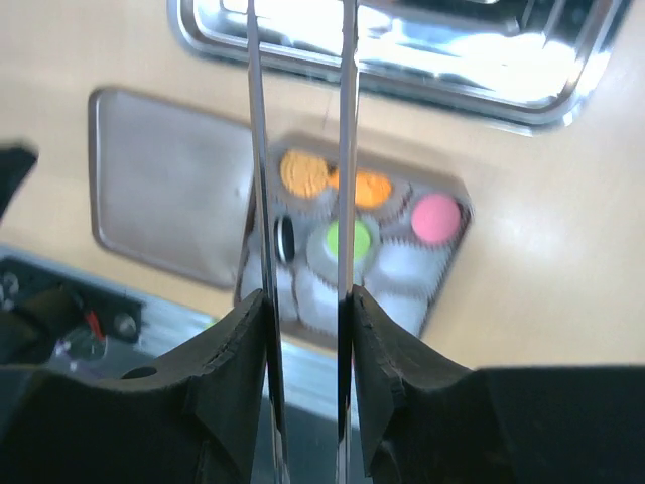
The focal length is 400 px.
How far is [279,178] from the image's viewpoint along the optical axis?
1.222 feet

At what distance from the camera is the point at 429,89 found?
32.7cm

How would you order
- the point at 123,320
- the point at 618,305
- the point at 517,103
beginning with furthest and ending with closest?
the point at 123,320, the point at 618,305, the point at 517,103

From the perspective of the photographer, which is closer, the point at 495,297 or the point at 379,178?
the point at 379,178

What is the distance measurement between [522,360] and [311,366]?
0.231 metres

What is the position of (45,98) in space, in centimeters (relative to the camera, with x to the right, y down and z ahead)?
(-28.8, -15.2, 40.7)

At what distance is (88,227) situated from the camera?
1.511 feet

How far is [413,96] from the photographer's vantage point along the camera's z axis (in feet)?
1.077

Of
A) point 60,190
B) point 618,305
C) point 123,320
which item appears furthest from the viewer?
point 123,320

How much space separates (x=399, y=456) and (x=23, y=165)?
0.248 metres

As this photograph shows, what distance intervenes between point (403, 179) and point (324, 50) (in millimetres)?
132

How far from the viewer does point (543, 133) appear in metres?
0.325

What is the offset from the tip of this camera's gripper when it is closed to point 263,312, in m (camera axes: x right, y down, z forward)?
(-0.013, 0.001, -0.030)

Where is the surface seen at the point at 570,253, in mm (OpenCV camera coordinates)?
(223, 8, 357)

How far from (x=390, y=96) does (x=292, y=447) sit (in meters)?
0.452

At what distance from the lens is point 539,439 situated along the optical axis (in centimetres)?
3.0

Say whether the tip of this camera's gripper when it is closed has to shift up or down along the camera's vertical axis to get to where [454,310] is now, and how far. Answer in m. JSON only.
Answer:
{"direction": "down", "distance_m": 0.047}

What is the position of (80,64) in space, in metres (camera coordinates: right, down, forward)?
(-0.240, -0.178, 0.386)

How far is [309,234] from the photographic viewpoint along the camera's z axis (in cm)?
38.1

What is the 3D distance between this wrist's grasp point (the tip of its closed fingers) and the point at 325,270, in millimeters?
242

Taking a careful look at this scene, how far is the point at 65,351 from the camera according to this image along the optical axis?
55.3 cm

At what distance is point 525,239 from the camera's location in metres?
0.361

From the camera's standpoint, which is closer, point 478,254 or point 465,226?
point 465,226

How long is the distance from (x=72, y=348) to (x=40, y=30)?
0.396 metres

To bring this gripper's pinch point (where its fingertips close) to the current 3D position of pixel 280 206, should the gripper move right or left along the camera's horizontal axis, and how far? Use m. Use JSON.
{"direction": "left", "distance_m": 0.036}

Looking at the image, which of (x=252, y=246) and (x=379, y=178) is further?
(x=252, y=246)

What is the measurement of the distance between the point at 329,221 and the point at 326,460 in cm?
34.3
